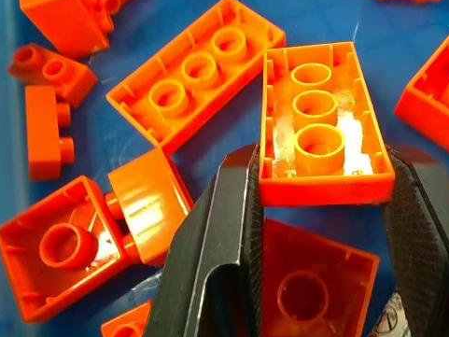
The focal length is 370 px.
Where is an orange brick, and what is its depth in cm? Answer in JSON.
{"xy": [324, 78], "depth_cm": 11.1}
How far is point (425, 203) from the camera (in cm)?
6.9
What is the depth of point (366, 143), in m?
0.092
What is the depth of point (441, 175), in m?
0.074
